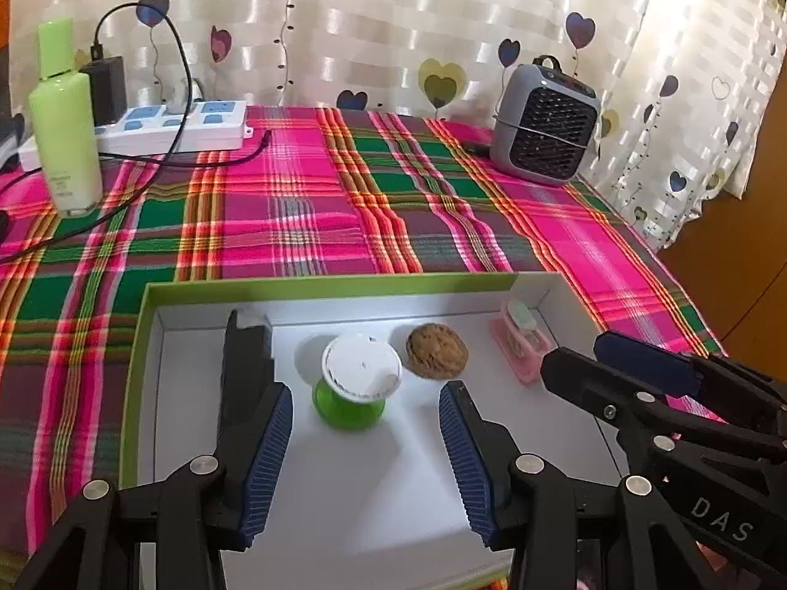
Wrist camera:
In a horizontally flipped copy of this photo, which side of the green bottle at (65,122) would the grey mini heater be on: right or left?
left

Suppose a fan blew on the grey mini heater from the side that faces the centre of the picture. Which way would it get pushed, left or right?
right

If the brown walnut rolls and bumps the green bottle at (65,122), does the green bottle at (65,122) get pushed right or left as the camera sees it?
left

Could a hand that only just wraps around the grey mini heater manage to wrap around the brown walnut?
yes

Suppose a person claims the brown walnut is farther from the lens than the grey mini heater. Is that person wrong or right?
wrong

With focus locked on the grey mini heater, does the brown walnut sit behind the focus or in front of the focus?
in front of the focus

